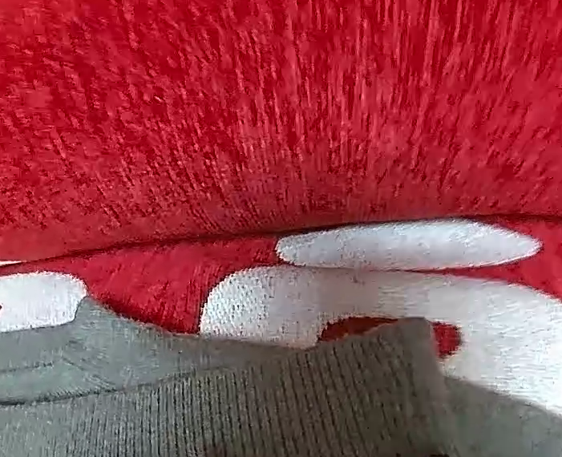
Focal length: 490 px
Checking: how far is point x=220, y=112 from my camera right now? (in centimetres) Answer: 13.0
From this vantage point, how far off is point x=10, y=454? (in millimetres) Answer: 133
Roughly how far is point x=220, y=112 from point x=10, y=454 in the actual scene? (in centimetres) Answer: 12.4
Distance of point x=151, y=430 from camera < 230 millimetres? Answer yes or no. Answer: yes
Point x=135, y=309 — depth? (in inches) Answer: 7.1
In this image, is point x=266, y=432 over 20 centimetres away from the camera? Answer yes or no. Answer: no
